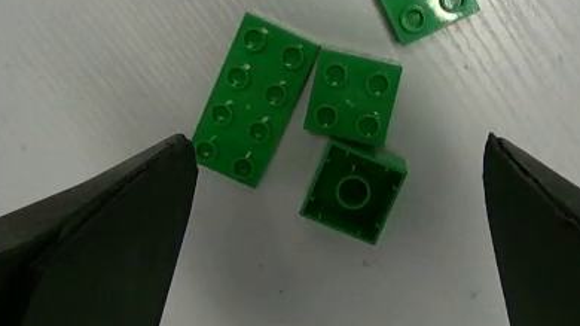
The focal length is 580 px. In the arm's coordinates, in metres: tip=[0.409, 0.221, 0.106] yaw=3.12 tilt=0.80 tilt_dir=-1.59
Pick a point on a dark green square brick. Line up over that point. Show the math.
Dark green square brick: at (357, 183)
Going straight down, the gripper lands at: (346, 113)
Gap right in the image ~ 0.005 m
Gap up in the image ~ -0.027 m
Image right, in the arm's axes = (cos(yaw), sin(yaw)) = (cos(3.12), sin(3.12)) = (-1.000, 0.022)
Image up, in the arm's axes = (-sin(yaw), cos(yaw)) = (-0.022, -1.000)
Move = gap right * image right + gap up * image up = 0.005 * (-1.000, 0.022) + (-0.027) * (-0.022, -1.000) = (-0.004, 0.027) m
New position = tip + move = (0.409, 0.221) + (-0.004, 0.027) = (0.405, 0.248) m
Distance to move = sqrt((-0.004)**2 + 0.027**2) = 0.027 m
Lined up before moving (within 0.02 m)? 0.027 >= 0.02, so no
